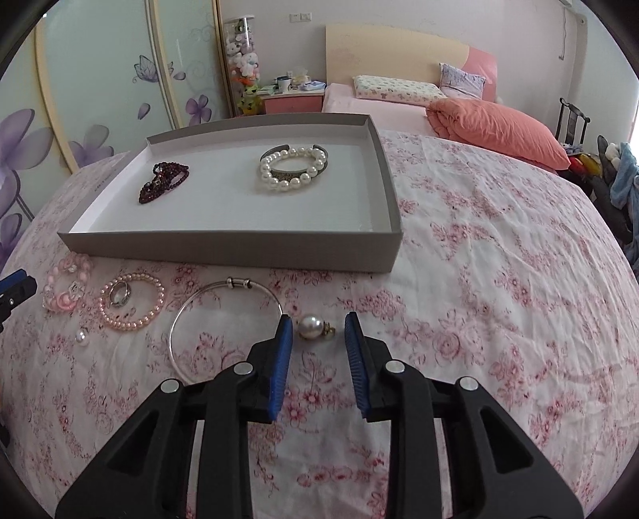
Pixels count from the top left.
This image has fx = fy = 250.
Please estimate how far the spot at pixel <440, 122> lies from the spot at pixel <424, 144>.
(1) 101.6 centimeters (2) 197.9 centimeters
(1)
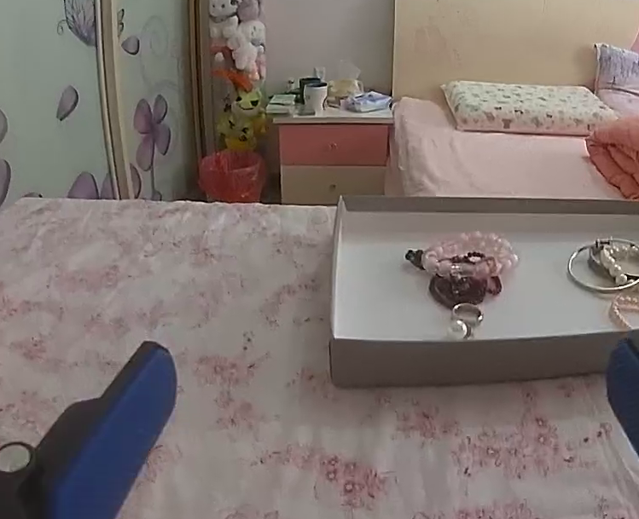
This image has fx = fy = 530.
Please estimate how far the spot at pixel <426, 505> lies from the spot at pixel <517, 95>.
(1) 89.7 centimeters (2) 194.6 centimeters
(2)
